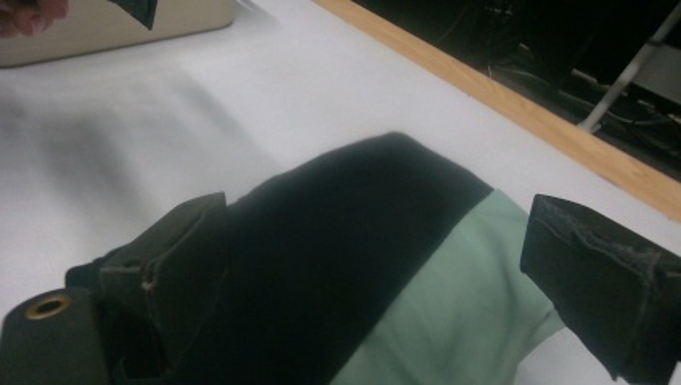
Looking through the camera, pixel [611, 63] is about 140.5 centimeters away.
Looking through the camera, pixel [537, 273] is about 8.6 centimeters away.
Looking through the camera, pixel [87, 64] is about 32.7 centimeters away.
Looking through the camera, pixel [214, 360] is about 11.2 centimeters away.
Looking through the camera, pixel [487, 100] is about 40.9 centimeters away.
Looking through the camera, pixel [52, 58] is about 32.4 centimeters away.
